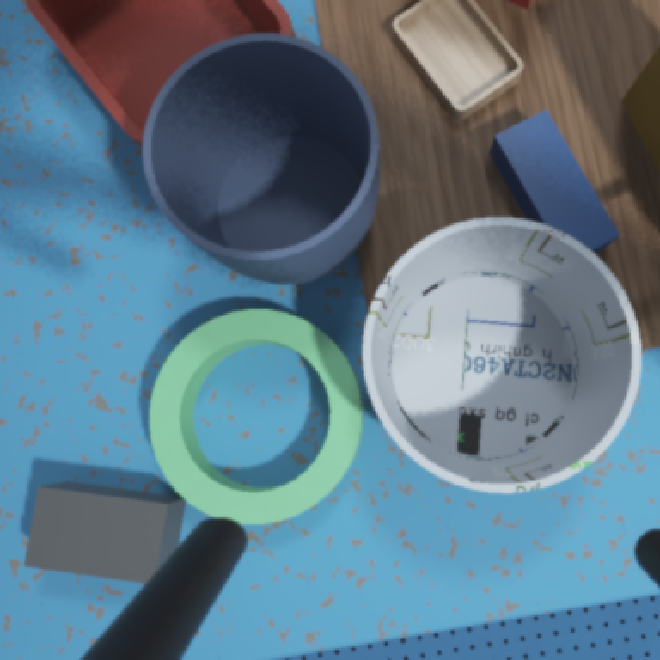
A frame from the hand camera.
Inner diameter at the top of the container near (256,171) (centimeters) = 9.4 centimetres
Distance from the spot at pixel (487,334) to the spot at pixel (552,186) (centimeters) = 8.3 centimetres
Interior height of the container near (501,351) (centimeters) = 6.9 centimetres
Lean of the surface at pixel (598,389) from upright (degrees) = 7 degrees
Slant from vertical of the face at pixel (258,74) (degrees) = 2 degrees
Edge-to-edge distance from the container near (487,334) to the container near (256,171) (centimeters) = 2.5 centimetres
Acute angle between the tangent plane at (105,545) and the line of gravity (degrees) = 90 degrees
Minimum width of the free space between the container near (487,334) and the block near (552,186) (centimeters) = 1.0 centimetres
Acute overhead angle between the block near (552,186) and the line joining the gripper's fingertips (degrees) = 62 degrees
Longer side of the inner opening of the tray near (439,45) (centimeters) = 6.1 centimetres
